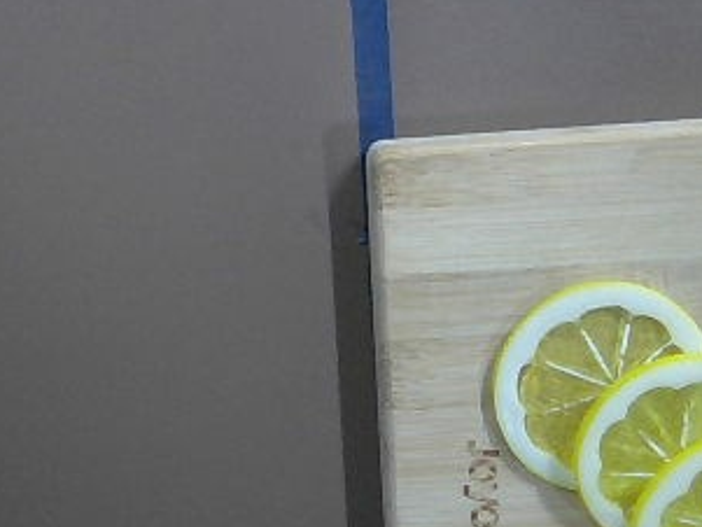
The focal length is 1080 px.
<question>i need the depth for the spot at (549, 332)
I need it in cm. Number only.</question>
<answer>30.8</answer>
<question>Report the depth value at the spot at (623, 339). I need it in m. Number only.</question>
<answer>0.309</answer>
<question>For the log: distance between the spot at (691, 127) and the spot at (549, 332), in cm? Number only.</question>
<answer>6.7</answer>
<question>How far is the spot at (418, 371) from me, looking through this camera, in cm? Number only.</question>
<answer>31.1</answer>
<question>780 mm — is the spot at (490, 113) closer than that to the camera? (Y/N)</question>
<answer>Y.</answer>
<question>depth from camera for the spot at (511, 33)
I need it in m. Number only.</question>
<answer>0.308</answer>
